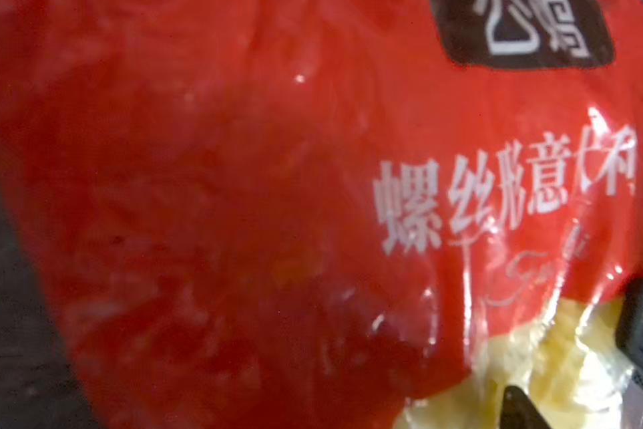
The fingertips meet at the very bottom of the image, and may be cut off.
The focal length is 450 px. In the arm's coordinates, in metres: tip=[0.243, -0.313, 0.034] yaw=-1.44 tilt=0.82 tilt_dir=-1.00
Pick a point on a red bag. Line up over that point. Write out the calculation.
Red bag: at (317, 117)
Going straight down, the gripper lands at: (378, 418)
Error right in the image ≈ -0.021 m
Error up in the image ≈ 0.060 m
Image right, in the arm's axes = (cos(yaw), sin(yaw)) = (cos(-1.44), sin(-1.44)) = (0.130, -0.991)
Image up, in the arm's axes = (-sin(yaw), cos(yaw)) = (0.991, 0.130)
Move = error right × image right + error up × image up = -0.021 × (0.130, -0.991) + 0.060 × (0.991, 0.130) = (0.057, 0.029) m
Goal = tip + move = (0.243, -0.313) + (0.057, 0.029) = (0.300, -0.284) m
Distance to move = √(0.057² + 0.029²) = 0.064 m
Lined up already (within 0.02 m)? 0.064 ≥ 0.02, so no
